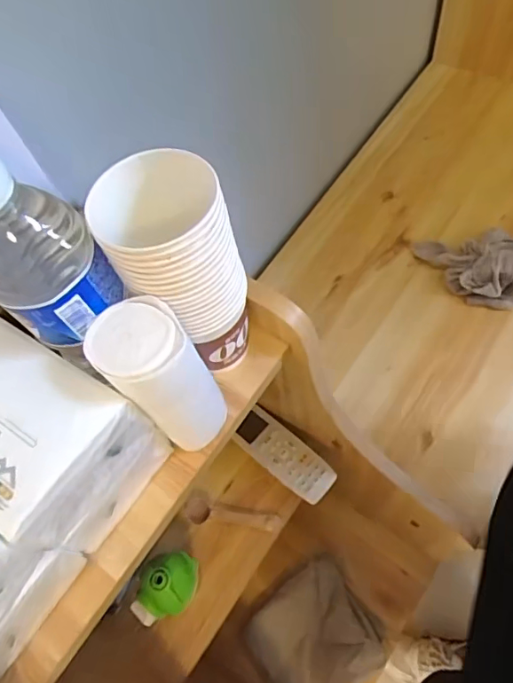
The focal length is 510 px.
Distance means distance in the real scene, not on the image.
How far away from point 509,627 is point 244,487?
305 mm

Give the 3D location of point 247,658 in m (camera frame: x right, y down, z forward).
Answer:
(-0.014, 0.469, 0.760)

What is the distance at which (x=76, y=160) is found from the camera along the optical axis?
0.829 meters

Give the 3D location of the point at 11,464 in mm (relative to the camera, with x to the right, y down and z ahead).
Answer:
(-129, 65, 273)

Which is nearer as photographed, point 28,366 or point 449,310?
point 28,366

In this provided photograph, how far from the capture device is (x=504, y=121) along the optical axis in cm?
94.0

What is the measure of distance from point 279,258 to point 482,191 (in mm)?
400

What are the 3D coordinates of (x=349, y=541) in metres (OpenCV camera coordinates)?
(0.142, 0.307, 0.789)

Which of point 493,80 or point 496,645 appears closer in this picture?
point 496,645

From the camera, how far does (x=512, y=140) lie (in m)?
0.944

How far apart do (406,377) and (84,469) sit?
1.785 feet

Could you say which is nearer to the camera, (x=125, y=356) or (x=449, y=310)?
(x=125, y=356)

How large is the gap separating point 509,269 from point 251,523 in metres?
0.510

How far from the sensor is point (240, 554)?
0.576m

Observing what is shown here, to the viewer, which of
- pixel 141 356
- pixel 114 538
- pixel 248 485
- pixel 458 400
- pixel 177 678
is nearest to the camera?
pixel 141 356

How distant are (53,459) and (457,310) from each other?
64.8 cm

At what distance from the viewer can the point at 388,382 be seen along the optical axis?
0.728 meters

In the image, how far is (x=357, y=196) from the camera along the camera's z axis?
928mm

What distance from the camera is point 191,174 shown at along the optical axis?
0.980 feet

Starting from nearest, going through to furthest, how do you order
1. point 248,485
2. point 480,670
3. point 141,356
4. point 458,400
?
point 141,356
point 480,670
point 248,485
point 458,400

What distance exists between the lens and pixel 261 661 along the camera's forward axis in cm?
76.2

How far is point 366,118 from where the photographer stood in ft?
3.120

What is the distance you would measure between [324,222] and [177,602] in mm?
655
